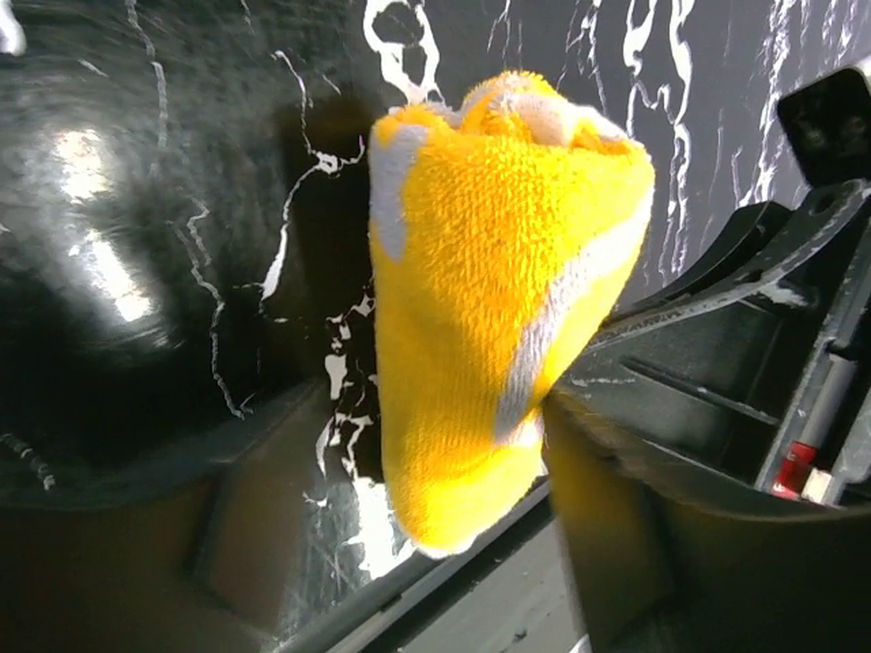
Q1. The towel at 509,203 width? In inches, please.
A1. Approximately 2.2 inches

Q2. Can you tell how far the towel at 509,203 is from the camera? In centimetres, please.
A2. Approximately 10.4 centimetres

